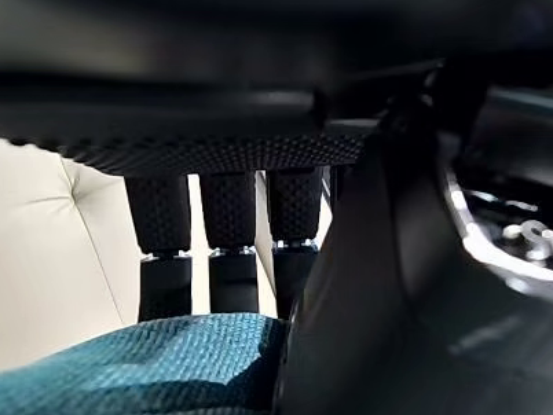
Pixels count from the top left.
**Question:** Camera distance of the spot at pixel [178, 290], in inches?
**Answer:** That's 5 in.

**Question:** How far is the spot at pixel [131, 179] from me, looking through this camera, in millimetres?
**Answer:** It's 121 mm away.

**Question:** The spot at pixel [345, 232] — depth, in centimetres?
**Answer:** Its depth is about 7 cm.

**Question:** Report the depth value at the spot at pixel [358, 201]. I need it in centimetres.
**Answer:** The camera is 7 cm from the spot at pixel [358, 201].

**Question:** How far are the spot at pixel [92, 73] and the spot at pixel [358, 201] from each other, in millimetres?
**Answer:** Just about 44 mm.

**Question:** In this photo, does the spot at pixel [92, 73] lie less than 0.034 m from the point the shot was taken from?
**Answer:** no

